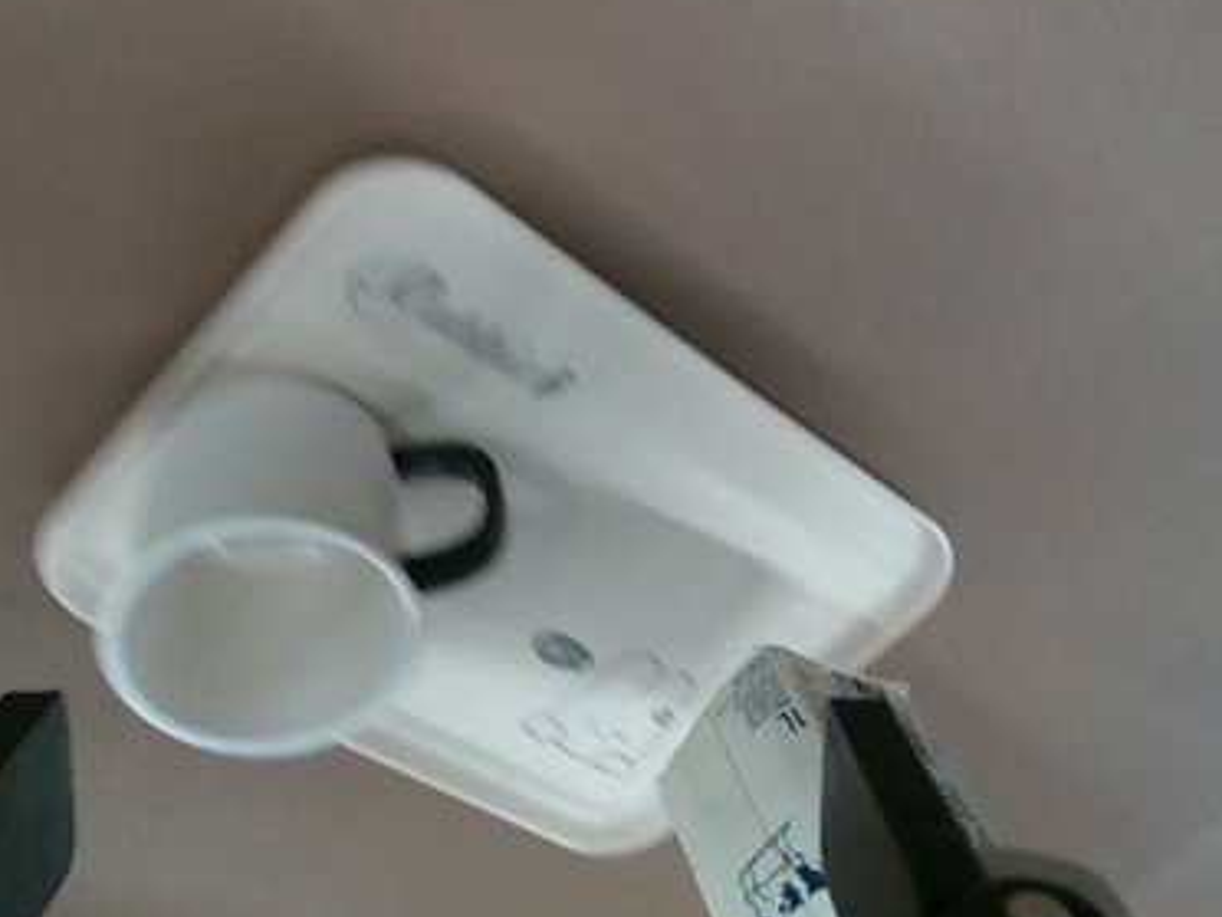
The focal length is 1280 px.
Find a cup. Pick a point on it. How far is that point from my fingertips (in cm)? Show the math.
Where the fingertips would meet: pixel (446, 765), depth ≈ 16.4 cm
Cup: pixel (257, 622), depth ≈ 43.8 cm
Forward = object depth - fingertip depth = 43.8 - 16.4 = 27.4 cm
Right of the fingertips ≈ -8.2 cm
Down from the fingertips ≈ 5.5 cm
Straight-line distance = sqrt(forward^2 + right^2 + down^2) = sqrt(27.4^2 + (-8.2)^2 + 5.5^2) = 29.1 cm
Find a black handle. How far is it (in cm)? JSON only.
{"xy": [438, 458], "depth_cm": 45.8}
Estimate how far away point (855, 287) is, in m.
0.46
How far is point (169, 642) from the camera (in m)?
0.41
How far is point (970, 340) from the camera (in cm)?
47.3
